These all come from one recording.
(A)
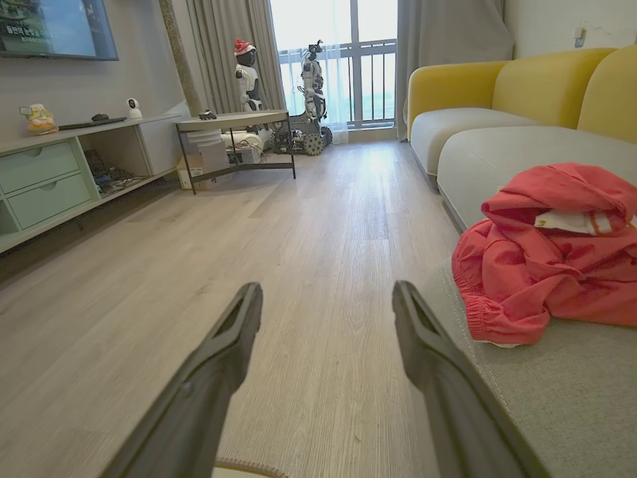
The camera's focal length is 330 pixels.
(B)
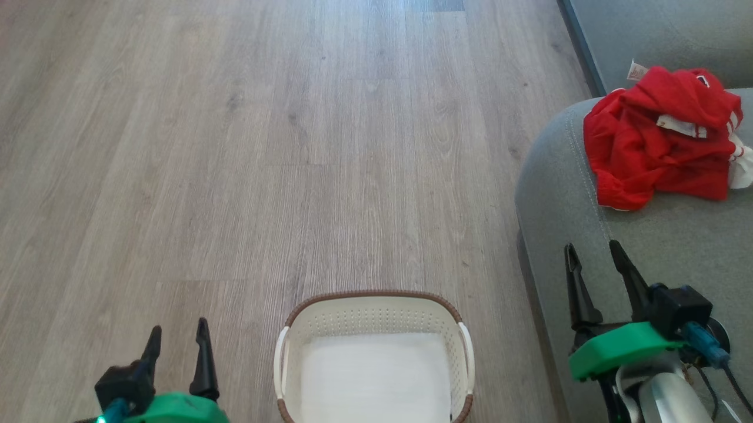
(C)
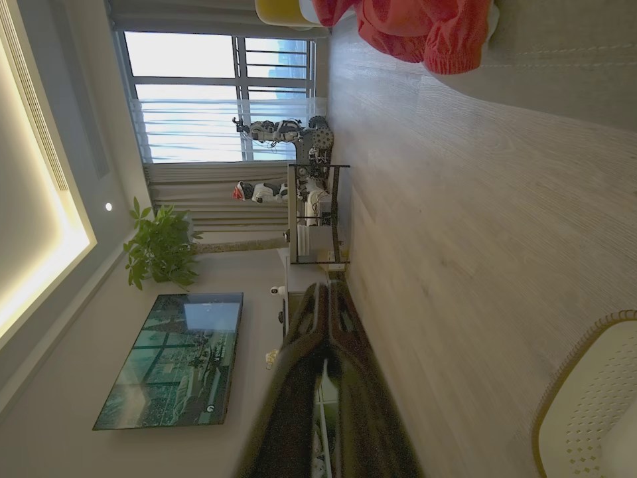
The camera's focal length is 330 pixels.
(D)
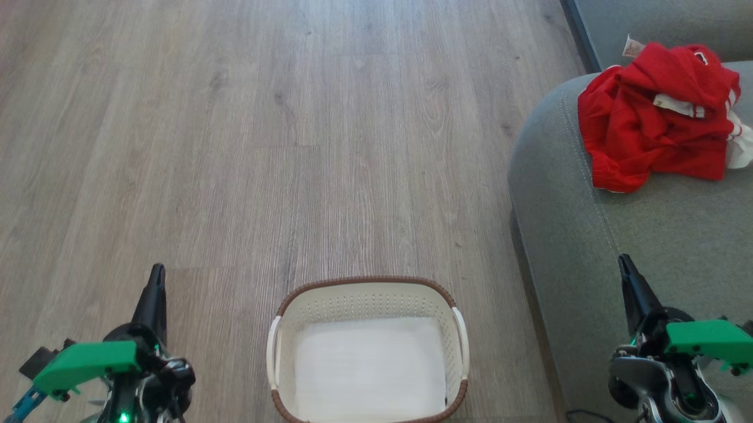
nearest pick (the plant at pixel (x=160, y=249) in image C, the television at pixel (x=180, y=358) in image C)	television
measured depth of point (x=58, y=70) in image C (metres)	2.95
